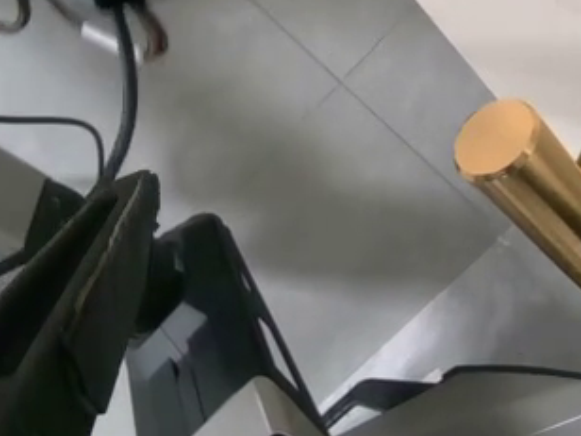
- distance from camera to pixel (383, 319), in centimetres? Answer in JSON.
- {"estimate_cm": 90}
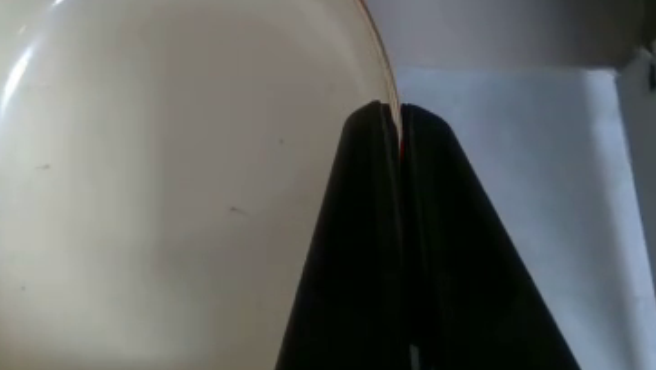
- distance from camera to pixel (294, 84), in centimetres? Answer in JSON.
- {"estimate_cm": 16}
